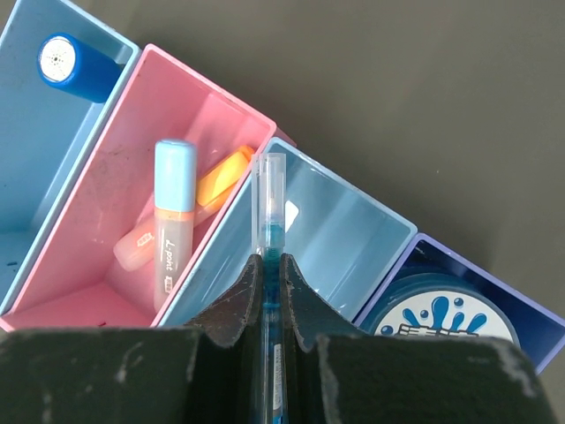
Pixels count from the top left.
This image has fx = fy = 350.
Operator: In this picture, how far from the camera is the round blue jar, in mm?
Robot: 142 mm.
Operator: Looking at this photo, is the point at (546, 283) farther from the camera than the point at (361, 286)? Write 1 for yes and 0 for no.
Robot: 1
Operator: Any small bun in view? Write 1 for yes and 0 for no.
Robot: 0
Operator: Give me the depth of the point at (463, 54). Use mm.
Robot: 198 mm.
